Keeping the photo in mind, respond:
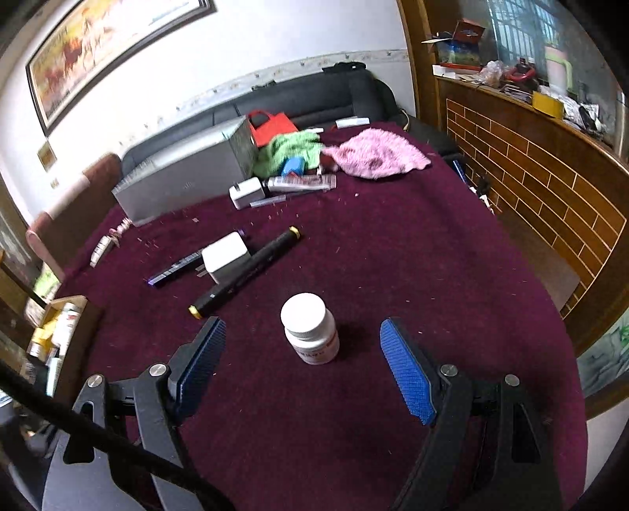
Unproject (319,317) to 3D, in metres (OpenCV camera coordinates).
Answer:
(0.010, 0.036, 0.142)

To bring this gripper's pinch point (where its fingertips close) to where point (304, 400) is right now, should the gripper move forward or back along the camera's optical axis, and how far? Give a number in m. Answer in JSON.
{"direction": "forward", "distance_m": 0.026}

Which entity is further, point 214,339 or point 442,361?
point 442,361

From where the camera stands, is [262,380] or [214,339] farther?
[262,380]

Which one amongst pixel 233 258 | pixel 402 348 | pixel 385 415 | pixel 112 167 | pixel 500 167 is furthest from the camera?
pixel 112 167

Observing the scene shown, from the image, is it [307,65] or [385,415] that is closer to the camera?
[385,415]

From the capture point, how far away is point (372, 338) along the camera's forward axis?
177mm

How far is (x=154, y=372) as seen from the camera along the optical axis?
0.07 m

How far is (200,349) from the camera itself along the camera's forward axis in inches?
3.29

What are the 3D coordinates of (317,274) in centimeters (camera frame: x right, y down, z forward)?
(1.5, 1.6, 23.6)

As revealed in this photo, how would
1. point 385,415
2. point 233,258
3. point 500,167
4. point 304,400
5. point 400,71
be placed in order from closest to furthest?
point 385,415
point 304,400
point 233,258
point 500,167
point 400,71

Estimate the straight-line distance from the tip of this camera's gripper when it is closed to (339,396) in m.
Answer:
0.07

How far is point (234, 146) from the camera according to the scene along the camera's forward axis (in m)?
0.35

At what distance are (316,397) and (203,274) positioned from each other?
196mm

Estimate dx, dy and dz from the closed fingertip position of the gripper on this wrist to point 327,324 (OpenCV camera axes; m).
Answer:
(0.015, 0.006, 0.020)

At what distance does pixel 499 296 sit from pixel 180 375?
23.7 cm

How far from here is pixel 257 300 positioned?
0.760 feet

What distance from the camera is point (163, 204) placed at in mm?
406

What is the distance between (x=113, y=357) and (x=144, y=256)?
186 mm

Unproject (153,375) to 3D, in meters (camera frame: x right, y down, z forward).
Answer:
(-0.051, 0.040, 0.064)

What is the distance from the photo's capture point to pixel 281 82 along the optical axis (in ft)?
3.85

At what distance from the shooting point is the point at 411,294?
194mm

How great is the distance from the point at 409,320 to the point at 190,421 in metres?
0.20

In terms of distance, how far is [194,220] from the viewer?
0.38 m

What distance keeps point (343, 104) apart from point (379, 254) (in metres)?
1.28

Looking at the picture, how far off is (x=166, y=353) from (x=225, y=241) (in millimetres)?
144

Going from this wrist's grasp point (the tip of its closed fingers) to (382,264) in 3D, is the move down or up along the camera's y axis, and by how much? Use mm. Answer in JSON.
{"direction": "up", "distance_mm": 31}
